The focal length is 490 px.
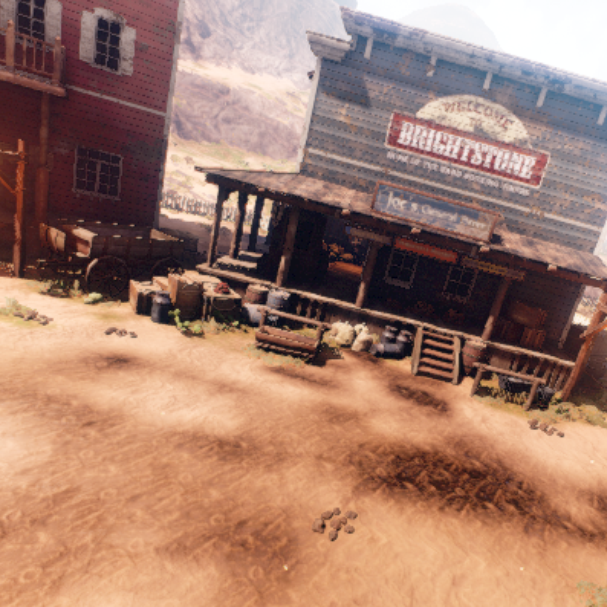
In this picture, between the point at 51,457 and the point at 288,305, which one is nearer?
the point at 51,457

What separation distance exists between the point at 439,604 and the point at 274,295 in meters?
10.1

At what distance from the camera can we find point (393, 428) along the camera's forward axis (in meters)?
9.64

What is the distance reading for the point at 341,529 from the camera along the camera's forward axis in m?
6.40

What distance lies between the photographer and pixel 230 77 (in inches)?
2450

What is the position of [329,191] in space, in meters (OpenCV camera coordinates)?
(0.88, -3.25, 15.02)

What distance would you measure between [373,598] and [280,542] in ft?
4.44

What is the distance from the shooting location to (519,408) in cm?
1211

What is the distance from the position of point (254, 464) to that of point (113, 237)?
331 inches

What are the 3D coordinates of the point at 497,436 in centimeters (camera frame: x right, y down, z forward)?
(437, 299, 1024)

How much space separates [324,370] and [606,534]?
6944 millimetres

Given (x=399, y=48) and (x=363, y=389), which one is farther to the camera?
(x=399, y=48)

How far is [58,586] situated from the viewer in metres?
4.98

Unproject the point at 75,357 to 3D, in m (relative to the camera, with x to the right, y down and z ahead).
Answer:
(-4.30, 1.10, 10.16)

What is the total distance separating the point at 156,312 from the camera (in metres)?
12.8

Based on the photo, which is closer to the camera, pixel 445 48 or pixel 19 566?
pixel 19 566

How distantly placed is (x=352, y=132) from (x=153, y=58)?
737 cm

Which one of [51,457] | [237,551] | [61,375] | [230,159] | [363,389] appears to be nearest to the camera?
[237,551]

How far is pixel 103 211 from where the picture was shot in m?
18.9

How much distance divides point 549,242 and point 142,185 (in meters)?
14.2

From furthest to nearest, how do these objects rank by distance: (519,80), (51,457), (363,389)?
(519,80), (363,389), (51,457)

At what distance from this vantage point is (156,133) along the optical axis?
61.4 ft

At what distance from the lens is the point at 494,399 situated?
12.1 metres
